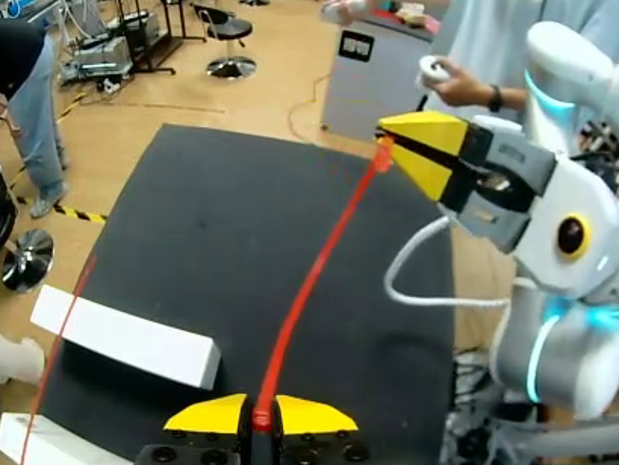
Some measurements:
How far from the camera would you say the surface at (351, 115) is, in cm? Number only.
170.5
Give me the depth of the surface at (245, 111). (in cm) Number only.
190.6
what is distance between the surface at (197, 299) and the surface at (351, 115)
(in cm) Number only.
149.3
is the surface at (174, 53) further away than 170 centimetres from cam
yes
